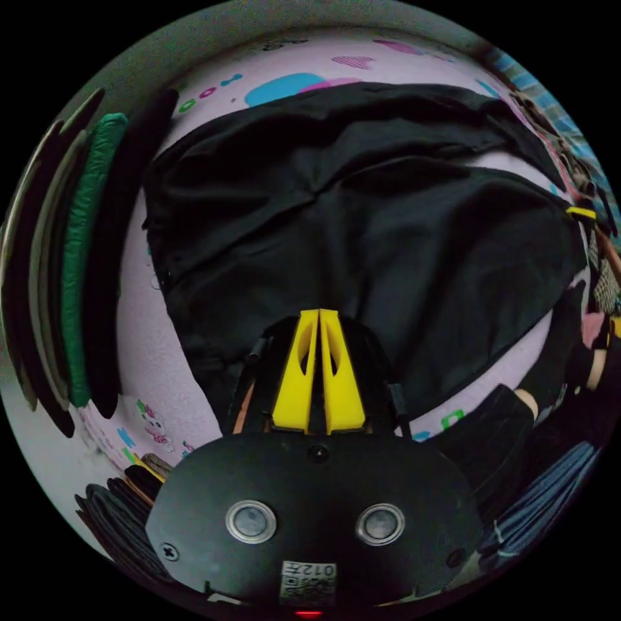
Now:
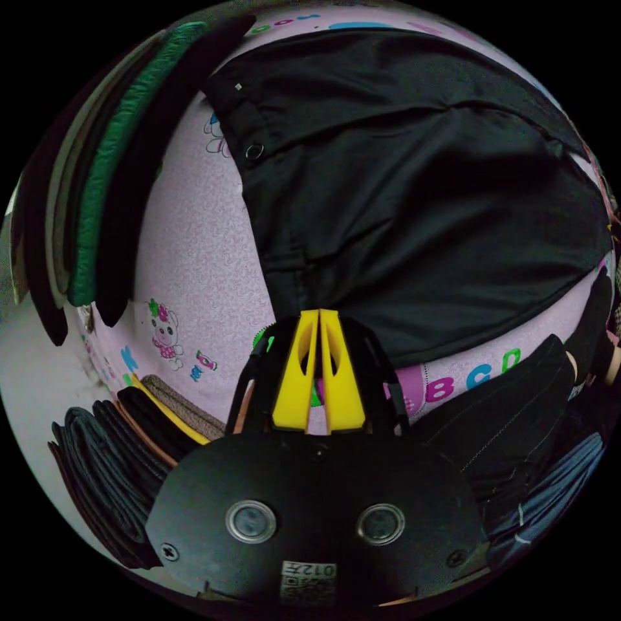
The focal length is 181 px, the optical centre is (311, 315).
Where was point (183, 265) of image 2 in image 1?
[157, 381]
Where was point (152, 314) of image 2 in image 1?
[141, 410]
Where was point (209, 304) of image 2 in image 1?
[184, 412]
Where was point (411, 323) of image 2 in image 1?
hidden
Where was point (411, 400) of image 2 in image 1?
hidden
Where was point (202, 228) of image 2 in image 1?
[164, 357]
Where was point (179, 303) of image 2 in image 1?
[161, 407]
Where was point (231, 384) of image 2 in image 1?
hidden
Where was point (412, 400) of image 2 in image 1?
hidden
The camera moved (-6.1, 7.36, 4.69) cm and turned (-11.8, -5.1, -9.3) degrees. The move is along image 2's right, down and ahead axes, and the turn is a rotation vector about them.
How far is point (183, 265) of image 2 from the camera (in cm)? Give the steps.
Same point in image 1: (157, 381)
Lens distortion: too large to triangulate
Depth ≈ 17.3 cm
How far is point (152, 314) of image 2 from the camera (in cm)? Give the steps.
Same point in image 1: (141, 410)
Lens distortion: too large to triangulate
Depth ≈ 21.3 cm
